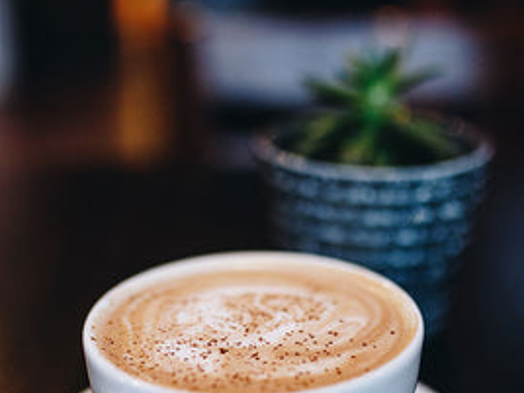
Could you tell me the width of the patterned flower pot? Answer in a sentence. The breadth of the patterned flower pot is about 0.090 m.
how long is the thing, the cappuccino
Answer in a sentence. Lengthwise, the cappuccino comes in at around 0.115 m.
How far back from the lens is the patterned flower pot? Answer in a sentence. The estimated depth of the patterned flower pot from the camera is 0.520 m.
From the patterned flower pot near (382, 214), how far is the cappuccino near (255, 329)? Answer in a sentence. The Euclidean distance from the patterned flower pot near (382, 214) to the cappuccino near (255, 329) measures 0.115 m.
